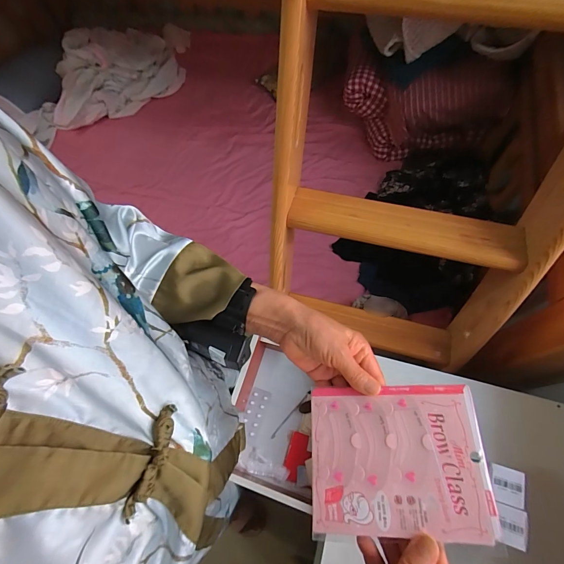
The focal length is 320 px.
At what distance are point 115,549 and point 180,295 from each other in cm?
21.3

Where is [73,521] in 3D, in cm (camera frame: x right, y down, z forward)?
(-13.5, 15.5, 20.9)

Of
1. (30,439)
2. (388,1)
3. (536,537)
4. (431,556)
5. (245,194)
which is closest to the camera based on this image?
(30,439)

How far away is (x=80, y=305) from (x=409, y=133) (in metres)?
1.093

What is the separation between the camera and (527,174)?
82.5cm

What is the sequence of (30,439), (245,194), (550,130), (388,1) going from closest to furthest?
(30,439)
(388,1)
(550,130)
(245,194)

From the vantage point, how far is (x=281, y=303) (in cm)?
35.0

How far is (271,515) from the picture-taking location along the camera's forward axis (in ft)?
3.427

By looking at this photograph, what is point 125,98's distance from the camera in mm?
1297

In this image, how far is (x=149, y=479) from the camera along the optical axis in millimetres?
250

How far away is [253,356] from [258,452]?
19.1 centimetres

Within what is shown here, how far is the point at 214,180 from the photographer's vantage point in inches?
45.96

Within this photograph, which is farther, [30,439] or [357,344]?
[357,344]

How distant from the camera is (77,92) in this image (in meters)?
1.219

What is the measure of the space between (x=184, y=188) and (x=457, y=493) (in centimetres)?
117.1

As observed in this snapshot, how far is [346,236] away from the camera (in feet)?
1.665

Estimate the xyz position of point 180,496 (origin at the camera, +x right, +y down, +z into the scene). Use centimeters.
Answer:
(-8.3, 17.6, 26.4)

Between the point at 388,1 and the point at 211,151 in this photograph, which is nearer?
the point at 388,1

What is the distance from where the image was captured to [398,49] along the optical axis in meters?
0.915

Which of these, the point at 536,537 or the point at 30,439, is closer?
the point at 30,439

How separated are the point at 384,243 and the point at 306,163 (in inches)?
29.25

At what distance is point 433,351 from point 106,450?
1.980 ft

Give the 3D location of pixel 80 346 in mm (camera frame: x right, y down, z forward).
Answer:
(-135, 44, 219)
